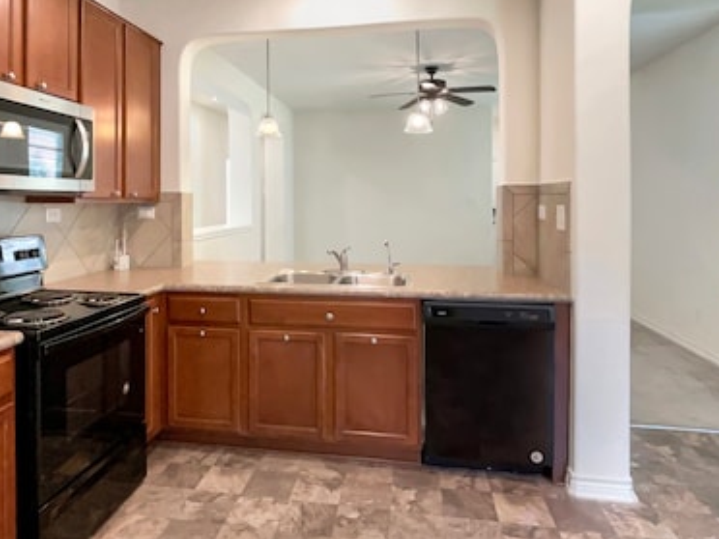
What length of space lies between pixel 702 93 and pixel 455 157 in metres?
3.33

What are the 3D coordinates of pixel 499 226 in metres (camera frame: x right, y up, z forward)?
(0.81, 0.26, 3.39)

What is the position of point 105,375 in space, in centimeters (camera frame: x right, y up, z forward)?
(-104, -43, 221)

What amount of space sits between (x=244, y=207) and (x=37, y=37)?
4249 mm

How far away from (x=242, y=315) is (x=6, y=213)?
1.25 metres

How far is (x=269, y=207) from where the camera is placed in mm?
6988

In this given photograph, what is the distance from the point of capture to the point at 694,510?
2.59m

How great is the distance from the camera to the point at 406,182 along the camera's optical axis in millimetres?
7952

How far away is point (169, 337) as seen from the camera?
298 centimetres

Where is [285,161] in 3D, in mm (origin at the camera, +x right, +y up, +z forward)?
(-1050, 1503, 7522)

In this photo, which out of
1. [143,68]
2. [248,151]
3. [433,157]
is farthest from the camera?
[433,157]

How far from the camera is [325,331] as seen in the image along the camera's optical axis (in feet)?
9.46

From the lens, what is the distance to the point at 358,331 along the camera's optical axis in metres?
2.86

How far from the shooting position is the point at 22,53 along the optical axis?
2.09 meters

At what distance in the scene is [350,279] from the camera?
136 inches

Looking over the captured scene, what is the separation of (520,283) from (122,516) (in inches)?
87.2

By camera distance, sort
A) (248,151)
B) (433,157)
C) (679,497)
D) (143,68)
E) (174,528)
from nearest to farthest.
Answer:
(174,528) < (679,497) < (143,68) < (248,151) < (433,157)

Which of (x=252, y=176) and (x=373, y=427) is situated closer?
(x=373, y=427)

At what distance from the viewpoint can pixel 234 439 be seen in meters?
3.05

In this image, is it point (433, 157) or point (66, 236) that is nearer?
point (66, 236)

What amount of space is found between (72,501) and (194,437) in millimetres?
1074

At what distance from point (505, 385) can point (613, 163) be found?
113 cm

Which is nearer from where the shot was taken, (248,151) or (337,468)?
(337,468)
